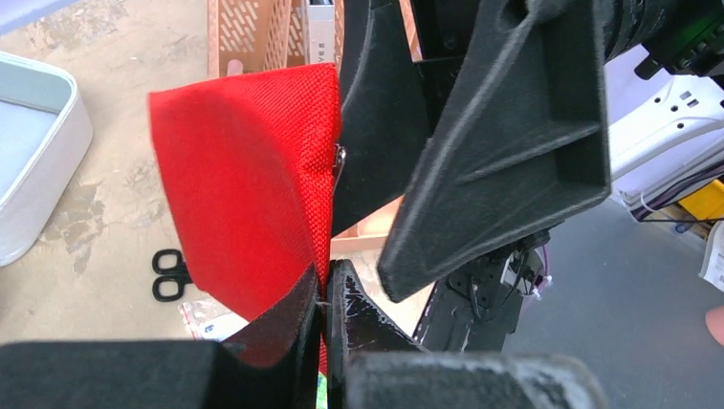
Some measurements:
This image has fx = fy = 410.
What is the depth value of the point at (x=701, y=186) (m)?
About 0.695 metres
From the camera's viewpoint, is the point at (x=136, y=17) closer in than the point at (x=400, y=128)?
No
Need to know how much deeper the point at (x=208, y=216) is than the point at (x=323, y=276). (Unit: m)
About 0.046 metres
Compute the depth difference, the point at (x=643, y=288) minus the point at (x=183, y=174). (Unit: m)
About 0.507 metres
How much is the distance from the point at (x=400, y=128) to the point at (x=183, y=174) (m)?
About 0.093 metres
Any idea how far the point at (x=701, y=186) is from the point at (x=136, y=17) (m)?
About 0.983 metres
